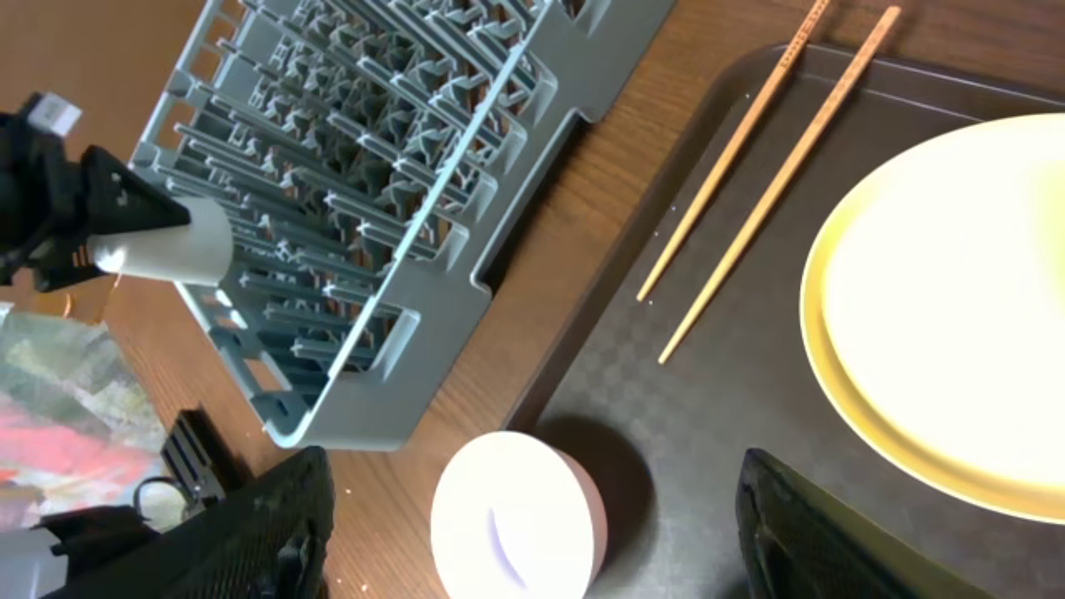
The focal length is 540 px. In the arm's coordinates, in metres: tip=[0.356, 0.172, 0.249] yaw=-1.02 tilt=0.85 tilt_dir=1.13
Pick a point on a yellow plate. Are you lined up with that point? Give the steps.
Yellow plate: at (934, 300)
Spot straight below the gripper: (767, 456)
Offset right in the picture ~ 0.087 m
Offset up in the picture ~ 0.079 m
Picture right, in the arm's axes = (cos(yaw), sin(yaw)) = (cos(-1.02), sin(-1.02)) = (0.523, -0.852)
Picture up, in the arm's axes = (-sin(yaw), cos(yaw)) = (0.852, 0.523)
Move = offset right * picture right + offset up * picture up = 0.087 * (0.523, -0.852) + 0.079 * (0.852, 0.523) = (0.113, -0.033) m
Target = tip + move = (0.356, 0.172) + (0.113, -0.033) = (0.469, 0.139) m
Length of the move = sqrt(0.113**2 + (-0.033)**2) = 0.118 m
Lined up (within 0.02 m)? 0.118 >= 0.02, so no
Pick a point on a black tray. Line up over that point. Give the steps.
Black tray: at (656, 423)
Spot straight below the gripper: (767, 456)
Offset right in the picture ~ -0.064 m
Offset up in the picture ~ 0.018 m
Picture right, in the arm's axes = (cos(yaw), sin(yaw)) = (cos(-1.02), sin(-1.02)) = (0.523, -0.852)
Picture up, in the arm's axes = (-sin(yaw), cos(yaw)) = (0.852, 0.523)
Move = offset right * picture right + offset up * picture up = -0.064 * (0.523, -0.852) + 0.018 * (0.852, 0.523) = (-0.018, 0.064) m
Target = tip + move = (0.356, 0.172) + (-0.018, 0.064) = (0.338, 0.236) m
Length of the move = sqrt((-0.018)**2 + 0.064**2) = 0.066 m
Lined up before moving (within 0.02 m)? 0.066 >= 0.02, so no
